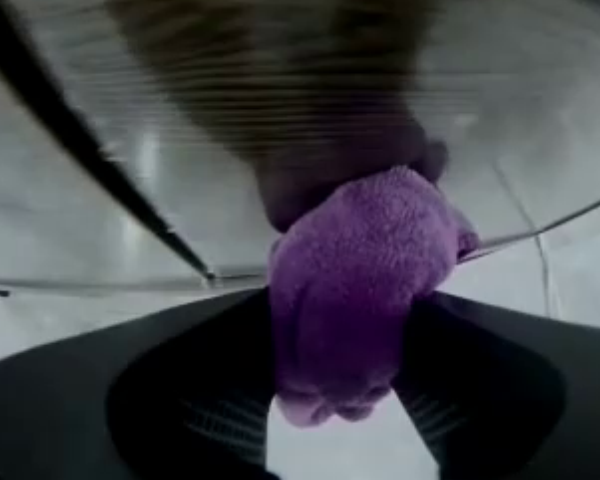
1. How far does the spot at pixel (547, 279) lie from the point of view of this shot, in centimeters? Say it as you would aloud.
fifty-four centimetres
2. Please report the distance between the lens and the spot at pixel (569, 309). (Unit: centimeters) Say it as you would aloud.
fifty-three centimetres
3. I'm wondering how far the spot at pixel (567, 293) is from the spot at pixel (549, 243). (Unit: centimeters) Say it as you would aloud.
twelve centimetres
